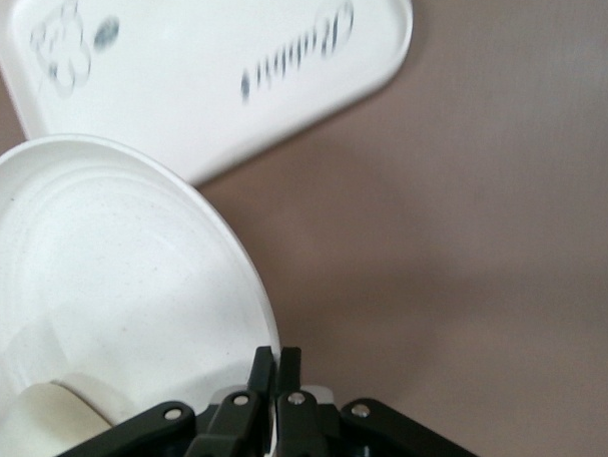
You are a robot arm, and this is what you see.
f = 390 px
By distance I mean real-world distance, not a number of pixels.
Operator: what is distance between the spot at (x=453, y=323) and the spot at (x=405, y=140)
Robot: 10.9cm
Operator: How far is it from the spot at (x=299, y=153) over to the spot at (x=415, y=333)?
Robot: 13.1cm
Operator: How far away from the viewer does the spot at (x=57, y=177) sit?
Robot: 18.8cm
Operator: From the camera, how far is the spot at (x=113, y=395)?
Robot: 21.3cm
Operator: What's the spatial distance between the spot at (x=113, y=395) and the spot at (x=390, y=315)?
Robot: 16.4cm
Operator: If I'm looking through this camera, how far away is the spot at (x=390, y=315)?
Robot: 23.7cm
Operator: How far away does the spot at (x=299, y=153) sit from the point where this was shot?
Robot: 24.6cm
